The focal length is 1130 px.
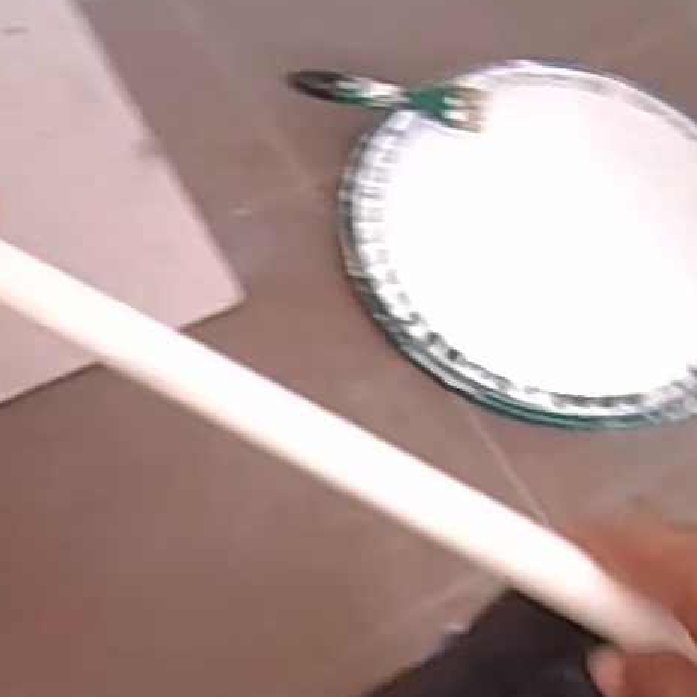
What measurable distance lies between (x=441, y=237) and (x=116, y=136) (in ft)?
0.842

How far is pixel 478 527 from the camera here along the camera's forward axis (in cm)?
38.1

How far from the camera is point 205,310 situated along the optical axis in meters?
0.769

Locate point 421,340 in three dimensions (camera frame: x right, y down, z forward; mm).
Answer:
(50, -6, 770)

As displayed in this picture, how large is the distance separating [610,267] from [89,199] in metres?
0.379

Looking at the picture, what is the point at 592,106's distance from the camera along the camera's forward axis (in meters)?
0.882

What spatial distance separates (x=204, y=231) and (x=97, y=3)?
11.77 inches

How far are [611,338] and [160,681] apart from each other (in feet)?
1.239

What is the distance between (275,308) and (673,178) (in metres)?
0.322

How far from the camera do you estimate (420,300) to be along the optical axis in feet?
2.583

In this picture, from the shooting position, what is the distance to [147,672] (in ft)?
2.148

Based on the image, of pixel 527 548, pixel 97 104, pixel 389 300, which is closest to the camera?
pixel 527 548

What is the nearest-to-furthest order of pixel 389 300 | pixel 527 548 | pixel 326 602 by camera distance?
pixel 527 548, pixel 326 602, pixel 389 300

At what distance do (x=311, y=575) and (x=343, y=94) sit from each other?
372 millimetres

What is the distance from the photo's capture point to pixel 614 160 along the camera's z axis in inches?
33.68

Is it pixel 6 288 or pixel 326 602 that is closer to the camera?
pixel 6 288

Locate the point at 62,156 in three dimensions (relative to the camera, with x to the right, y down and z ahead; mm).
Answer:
(-212, -142, 828)

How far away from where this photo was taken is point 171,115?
861mm

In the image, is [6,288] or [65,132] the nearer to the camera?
[6,288]

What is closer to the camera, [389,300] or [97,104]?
[389,300]

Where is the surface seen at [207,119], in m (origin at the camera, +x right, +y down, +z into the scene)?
(-0.109, -0.176, 0.862)

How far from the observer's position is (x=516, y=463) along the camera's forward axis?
2.454ft

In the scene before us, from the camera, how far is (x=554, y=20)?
0.963 m
